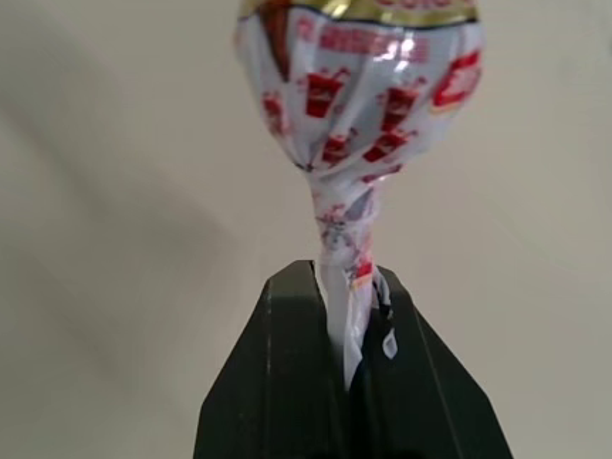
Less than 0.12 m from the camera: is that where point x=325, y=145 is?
Yes
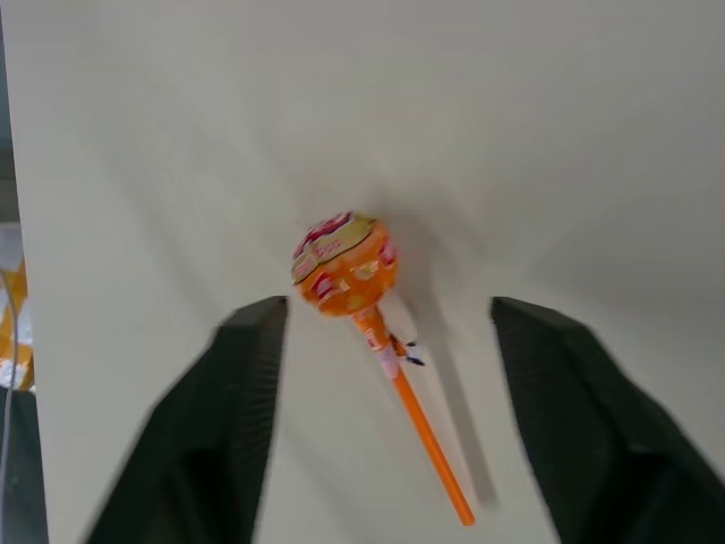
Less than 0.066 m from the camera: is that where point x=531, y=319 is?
No
